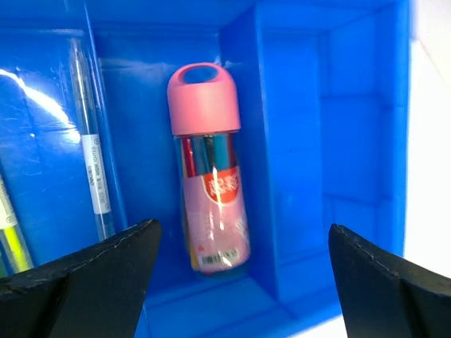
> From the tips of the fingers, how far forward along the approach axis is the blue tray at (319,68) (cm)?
Around 15.3 centimeters
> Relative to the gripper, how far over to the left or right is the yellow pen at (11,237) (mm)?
Left: 133 millimeters
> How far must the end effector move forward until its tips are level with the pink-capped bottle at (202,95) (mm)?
Around 74 millimeters
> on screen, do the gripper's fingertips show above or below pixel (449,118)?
Below
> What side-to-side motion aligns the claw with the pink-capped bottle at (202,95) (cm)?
Left: 2.4 centimeters
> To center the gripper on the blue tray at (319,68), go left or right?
Right
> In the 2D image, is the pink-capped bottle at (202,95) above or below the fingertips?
Above
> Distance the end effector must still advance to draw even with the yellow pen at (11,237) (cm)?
Around 1.0 centimeters
